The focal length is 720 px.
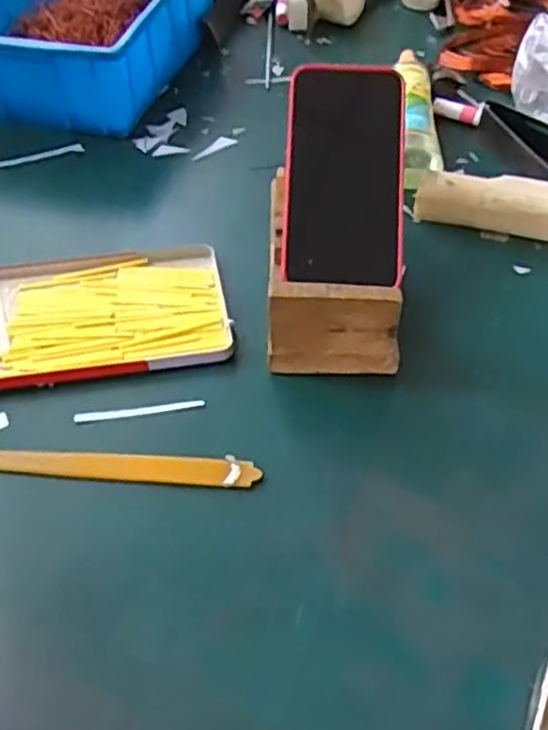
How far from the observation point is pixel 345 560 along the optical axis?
0.380 metres

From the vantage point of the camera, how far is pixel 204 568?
37.8 centimetres

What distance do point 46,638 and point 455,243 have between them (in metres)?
0.393

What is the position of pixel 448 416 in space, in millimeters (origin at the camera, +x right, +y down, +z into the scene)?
(107, 32, 449)

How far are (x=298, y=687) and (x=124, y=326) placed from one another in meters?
0.263

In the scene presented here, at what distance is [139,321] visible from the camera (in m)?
0.499

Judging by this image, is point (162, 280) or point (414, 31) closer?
point (162, 280)

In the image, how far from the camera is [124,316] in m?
0.502

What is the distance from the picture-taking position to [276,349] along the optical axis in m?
0.456

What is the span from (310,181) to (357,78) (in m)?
0.079

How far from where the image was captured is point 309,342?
45.1cm

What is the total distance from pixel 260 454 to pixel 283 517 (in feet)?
0.145

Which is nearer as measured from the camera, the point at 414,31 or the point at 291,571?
the point at 291,571

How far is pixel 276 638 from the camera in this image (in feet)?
1.156

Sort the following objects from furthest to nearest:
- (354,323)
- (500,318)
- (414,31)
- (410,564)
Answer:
(414,31) → (500,318) → (354,323) → (410,564)

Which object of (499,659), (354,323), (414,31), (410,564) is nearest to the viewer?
(499,659)

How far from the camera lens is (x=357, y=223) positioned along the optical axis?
0.492 m

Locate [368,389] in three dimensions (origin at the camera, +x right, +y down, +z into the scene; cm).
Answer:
(6.0, 1.5, 46.5)

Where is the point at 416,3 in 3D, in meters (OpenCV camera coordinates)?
(0.164, -0.416, 0.836)

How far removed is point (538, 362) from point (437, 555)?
0.171m

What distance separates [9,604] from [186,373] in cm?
17.6

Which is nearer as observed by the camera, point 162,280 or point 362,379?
point 362,379

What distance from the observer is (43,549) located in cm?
37.9
